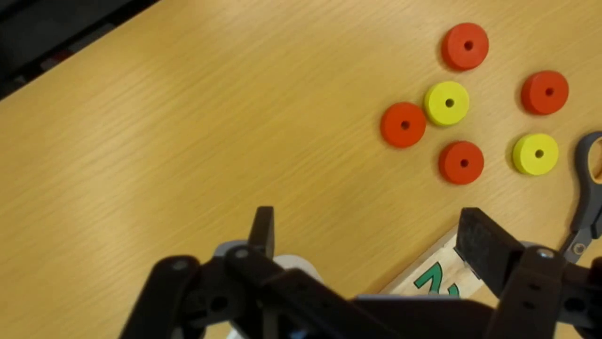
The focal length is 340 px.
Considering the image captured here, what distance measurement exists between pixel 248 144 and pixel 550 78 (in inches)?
10.05

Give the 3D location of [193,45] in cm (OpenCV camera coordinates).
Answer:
(-8.4, -9.7, 26.6)

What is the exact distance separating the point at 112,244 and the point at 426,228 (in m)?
0.269

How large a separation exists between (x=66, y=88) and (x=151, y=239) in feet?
0.441

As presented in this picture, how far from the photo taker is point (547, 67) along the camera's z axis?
0.293 metres

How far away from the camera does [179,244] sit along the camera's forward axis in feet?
0.952

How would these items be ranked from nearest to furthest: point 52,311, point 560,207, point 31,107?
1. point 31,107
2. point 52,311
3. point 560,207

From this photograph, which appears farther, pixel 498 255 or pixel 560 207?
pixel 560 207

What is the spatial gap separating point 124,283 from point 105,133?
12.6cm

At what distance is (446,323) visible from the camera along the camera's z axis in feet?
0.284

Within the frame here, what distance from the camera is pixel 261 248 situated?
0.406 feet

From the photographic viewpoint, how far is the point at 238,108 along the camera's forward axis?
0.277 metres

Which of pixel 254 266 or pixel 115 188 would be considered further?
pixel 115 188

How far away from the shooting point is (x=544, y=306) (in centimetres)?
8.4

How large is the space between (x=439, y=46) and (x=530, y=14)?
80 mm

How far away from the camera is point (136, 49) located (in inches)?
10.39

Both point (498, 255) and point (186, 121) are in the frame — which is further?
point (186, 121)

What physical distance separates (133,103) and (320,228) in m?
0.182

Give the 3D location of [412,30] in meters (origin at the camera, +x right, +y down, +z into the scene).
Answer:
(0.090, -0.114, 0.278)

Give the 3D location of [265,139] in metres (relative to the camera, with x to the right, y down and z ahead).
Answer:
(-0.029, -0.026, 0.283)

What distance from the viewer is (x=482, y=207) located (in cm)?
30.7

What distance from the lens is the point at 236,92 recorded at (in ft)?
0.901

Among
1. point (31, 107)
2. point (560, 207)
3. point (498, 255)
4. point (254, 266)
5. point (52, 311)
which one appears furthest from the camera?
point (560, 207)
